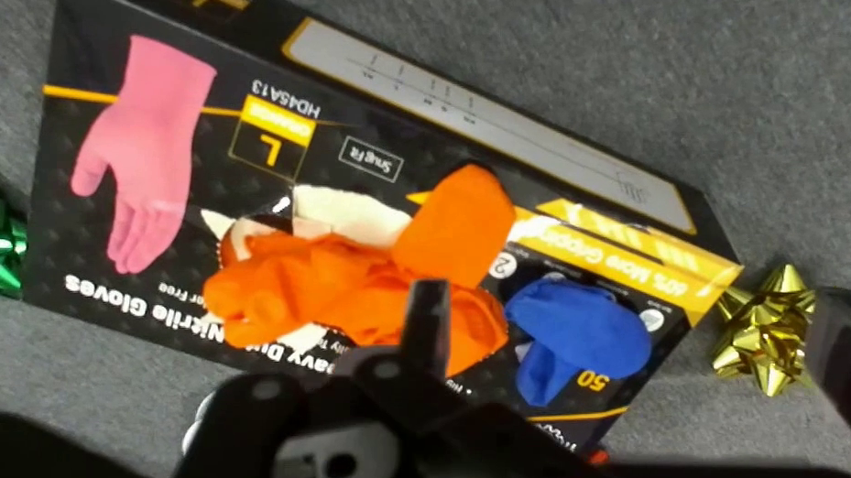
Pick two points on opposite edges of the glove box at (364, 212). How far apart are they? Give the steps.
Actual size ≈ 23.6 cm
Opposite edges: (43, 106), (697, 322)
Apparent size = √((697 − 43)² + (322 − 106)²) = 689 px
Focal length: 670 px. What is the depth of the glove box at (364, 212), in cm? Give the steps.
Depth = focal length × actual size / apparent size = 670 × 23.6 / 689 = 22.9 cm
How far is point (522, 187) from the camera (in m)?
0.230
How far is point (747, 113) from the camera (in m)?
0.278
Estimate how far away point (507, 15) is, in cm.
25.5
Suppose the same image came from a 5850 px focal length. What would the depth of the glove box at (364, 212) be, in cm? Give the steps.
Depth = focal length × actual size / apparent size = 5850 × 23.6 / 689 = 200.4 cm
